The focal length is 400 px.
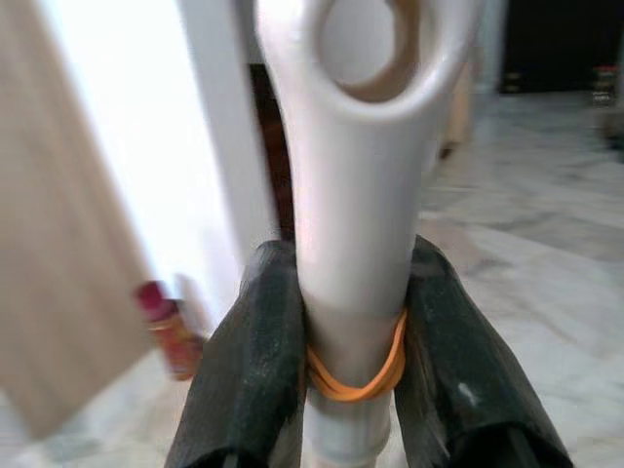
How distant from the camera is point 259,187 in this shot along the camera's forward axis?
0.927 meters

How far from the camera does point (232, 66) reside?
82.4cm

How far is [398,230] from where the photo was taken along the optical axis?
6.2 cm

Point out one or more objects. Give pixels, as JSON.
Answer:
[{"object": "orange rubber band", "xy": [363, 391]}]

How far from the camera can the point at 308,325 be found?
70 millimetres

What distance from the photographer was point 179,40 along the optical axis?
30.14 inches

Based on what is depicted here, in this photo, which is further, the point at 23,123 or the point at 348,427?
the point at 23,123

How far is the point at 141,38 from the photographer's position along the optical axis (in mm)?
798

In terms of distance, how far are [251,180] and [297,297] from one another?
85.8cm

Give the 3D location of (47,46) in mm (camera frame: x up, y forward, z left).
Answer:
(412, 877, 599)

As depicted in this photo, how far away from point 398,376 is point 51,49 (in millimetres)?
1104

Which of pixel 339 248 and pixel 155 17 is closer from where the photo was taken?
pixel 339 248

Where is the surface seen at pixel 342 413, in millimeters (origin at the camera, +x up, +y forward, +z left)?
(-37, 80, -5)

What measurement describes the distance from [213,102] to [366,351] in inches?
32.30

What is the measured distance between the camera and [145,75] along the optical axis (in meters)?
0.830

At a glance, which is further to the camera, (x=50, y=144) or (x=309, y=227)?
(x=50, y=144)

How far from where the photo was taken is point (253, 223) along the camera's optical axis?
929mm

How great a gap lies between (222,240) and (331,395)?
35.35 inches
